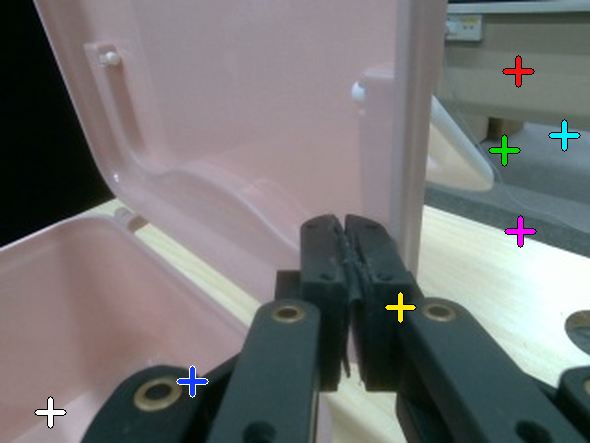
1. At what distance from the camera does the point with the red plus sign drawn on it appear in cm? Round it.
roughly 129 centimeters
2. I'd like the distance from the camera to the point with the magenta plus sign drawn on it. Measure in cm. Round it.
roughly 137 centimeters
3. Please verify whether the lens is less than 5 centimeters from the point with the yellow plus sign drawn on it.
no
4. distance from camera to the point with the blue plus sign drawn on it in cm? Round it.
roughly 6 centimeters
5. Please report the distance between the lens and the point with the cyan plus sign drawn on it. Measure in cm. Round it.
roughly 192 centimeters
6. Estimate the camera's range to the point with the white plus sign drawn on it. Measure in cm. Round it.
roughly 27 centimeters
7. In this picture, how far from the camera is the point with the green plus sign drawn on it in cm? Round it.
roughly 187 centimeters
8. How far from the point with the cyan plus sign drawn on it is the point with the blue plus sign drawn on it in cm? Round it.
roughly 234 centimeters
